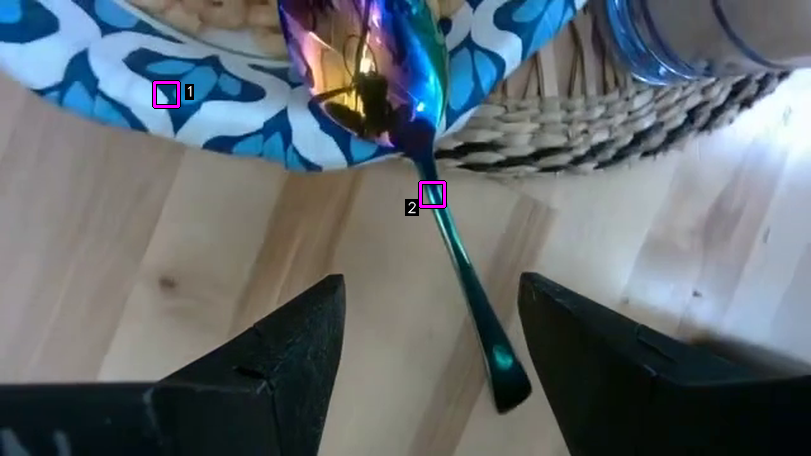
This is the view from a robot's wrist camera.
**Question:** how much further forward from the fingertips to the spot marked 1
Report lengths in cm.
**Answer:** 0.9

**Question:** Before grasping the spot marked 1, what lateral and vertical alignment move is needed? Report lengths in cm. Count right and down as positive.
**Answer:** [-6.8, -5.1]

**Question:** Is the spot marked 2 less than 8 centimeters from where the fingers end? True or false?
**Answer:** true

